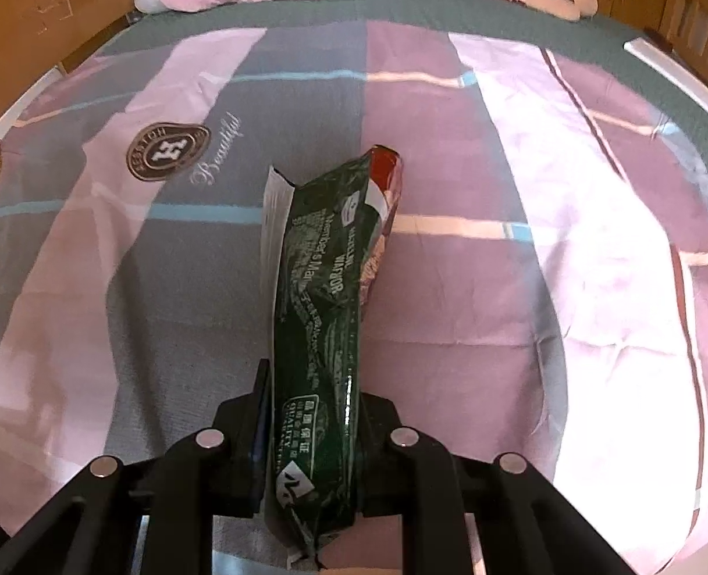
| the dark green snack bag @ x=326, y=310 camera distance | 102 mm |
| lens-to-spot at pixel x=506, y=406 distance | 165 mm |
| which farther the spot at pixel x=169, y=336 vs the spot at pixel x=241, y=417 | The spot at pixel x=169, y=336 |
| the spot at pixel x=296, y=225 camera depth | 127 mm |
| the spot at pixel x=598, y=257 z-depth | 213 mm |
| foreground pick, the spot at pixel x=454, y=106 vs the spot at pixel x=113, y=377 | The spot at pixel x=113, y=377 |
